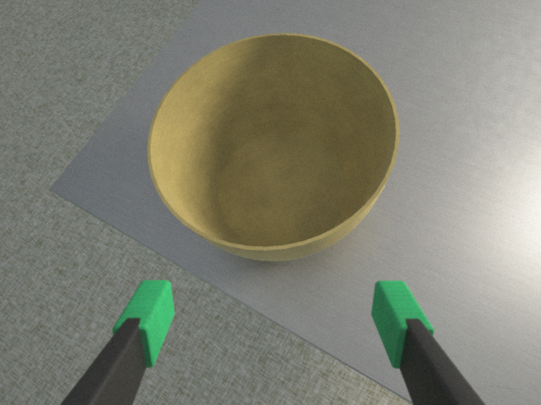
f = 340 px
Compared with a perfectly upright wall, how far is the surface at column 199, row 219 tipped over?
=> 13°
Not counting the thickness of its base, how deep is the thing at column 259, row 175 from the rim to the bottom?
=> 0.147 m
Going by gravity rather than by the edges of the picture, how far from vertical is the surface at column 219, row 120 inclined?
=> 16°
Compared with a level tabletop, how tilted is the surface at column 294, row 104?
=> 72°
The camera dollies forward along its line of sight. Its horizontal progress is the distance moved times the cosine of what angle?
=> 67°
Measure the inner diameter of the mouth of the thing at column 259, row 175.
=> 0.248 m
